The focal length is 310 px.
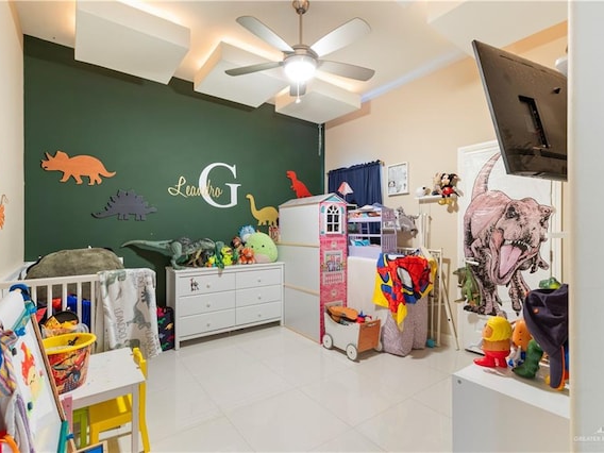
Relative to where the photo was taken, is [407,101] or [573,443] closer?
[573,443]

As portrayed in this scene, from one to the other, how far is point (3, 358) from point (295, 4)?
8.64ft

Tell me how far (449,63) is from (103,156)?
3646 mm

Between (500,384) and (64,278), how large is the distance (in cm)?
245

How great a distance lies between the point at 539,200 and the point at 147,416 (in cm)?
339

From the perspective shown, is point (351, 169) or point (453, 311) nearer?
point (453, 311)

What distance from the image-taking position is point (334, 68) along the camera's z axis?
2.38 meters

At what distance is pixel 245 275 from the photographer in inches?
138

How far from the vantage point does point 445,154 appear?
3234mm

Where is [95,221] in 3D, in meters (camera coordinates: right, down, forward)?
(-2.10, -0.05, 3.10)

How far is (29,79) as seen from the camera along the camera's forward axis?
9.05 feet

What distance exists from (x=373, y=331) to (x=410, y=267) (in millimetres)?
683

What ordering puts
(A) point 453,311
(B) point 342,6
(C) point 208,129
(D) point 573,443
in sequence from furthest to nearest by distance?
1. (C) point 208,129
2. (A) point 453,311
3. (B) point 342,6
4. (D) point 573,443

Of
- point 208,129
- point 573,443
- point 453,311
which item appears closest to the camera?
point 573,443

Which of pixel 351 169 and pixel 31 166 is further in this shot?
pixel 351 169

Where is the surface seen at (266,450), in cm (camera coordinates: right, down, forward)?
(-20, 123, 171)

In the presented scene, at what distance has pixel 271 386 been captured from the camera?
2.37 meters

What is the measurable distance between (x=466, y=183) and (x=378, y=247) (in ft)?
3.42

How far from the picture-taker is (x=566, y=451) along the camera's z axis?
0.87 metres

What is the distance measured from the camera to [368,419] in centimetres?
198

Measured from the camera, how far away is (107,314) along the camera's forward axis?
2.05 metres

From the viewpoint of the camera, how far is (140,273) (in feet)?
7.28

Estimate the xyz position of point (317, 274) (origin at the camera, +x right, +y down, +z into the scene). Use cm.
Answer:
(16, 52, 332)
